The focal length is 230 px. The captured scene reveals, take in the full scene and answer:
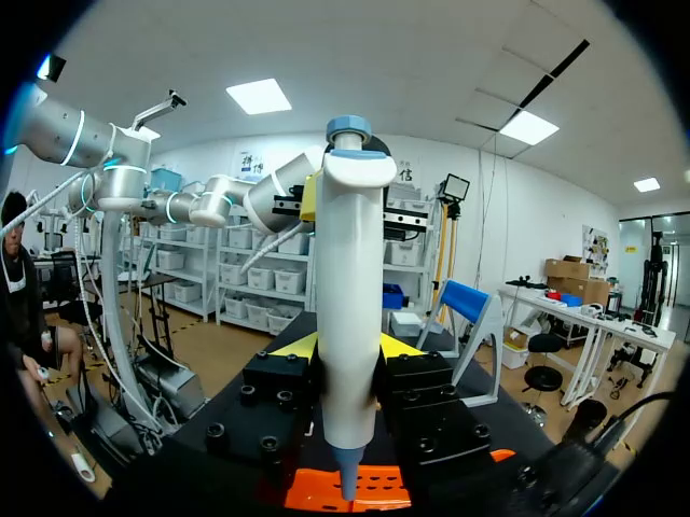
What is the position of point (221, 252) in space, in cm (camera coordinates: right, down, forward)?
(-168.8, 0.8, 267.1)

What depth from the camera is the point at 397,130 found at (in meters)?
2.575

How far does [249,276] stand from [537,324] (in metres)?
3.686

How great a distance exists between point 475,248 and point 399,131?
1.791 m

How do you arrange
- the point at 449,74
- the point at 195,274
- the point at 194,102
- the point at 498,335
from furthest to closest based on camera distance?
the point at 195,274 > the point at 194,102 > the point at 449,74 > the point at 498,335

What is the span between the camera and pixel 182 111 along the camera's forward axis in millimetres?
1903

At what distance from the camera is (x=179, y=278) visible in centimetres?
273.1

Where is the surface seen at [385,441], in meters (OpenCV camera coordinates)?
(0.064, 0.339, 0.298)

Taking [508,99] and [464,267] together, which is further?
[464,267]

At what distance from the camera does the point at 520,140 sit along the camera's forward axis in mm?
2014

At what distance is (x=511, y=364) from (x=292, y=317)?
2.430 metres

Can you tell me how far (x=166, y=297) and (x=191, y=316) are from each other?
0.610 metres

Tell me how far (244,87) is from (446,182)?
7.230 ft

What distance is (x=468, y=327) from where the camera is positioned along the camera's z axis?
2571 mm

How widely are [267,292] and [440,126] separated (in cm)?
275.3

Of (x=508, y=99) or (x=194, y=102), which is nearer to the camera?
(x=508, y=99)

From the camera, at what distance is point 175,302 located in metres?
2.422

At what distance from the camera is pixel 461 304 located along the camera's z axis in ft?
1.660

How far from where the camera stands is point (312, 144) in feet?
9.129

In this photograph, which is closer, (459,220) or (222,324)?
(222,324)

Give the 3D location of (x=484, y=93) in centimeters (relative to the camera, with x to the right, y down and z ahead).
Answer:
(125.4, -147.4, 144.3)

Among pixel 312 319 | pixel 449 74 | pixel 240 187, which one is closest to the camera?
pixel 240 187

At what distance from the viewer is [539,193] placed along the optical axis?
2.513m
